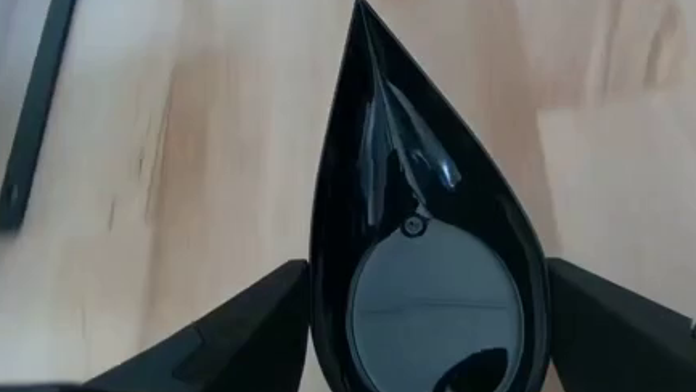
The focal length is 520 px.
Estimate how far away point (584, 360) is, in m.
0.087
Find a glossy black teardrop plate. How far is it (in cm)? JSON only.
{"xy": [429, 294], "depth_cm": 9.9}
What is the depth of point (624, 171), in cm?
14.8
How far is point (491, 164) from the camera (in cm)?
10.3
